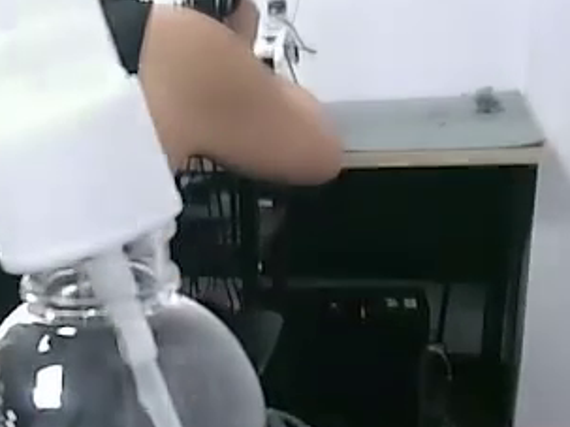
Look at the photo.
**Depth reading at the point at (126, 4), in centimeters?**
approx. 93.7 centimetres

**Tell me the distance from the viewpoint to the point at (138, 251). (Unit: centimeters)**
approx. 11.1 centimetres

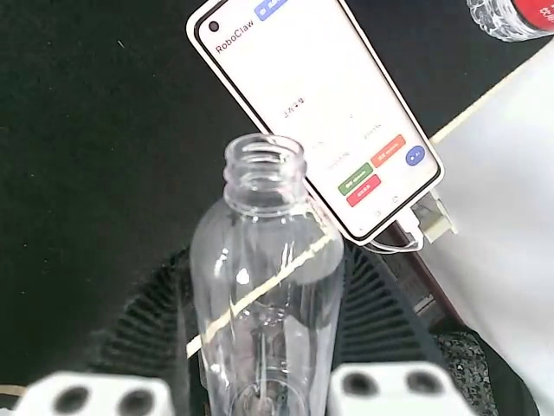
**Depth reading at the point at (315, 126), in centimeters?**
approx. 22.0 centimetres

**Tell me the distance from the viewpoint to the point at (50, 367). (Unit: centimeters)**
approx. 22.9 centimetres

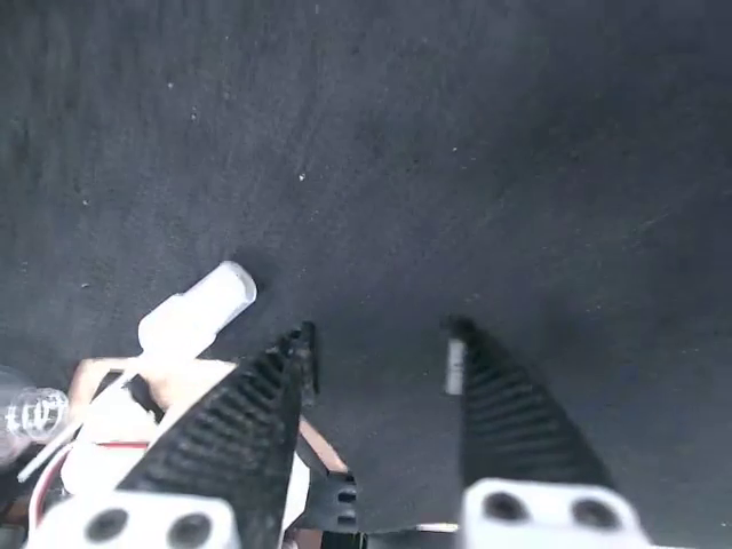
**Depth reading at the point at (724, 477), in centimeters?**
approx. 21.8 centimetres

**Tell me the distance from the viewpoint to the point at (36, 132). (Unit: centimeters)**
approx. 16.6 centimetres

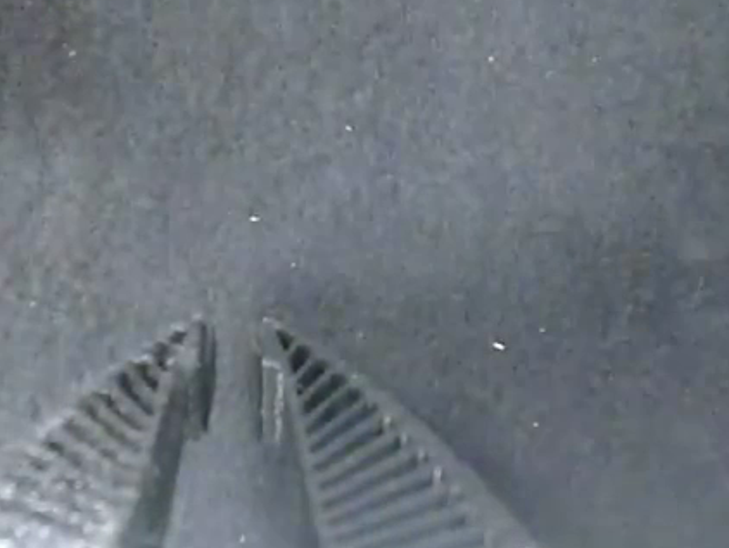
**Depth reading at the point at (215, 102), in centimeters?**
approx. 15.3 centimetres

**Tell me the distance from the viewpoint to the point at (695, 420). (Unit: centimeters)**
approx. 15.5 centimetres

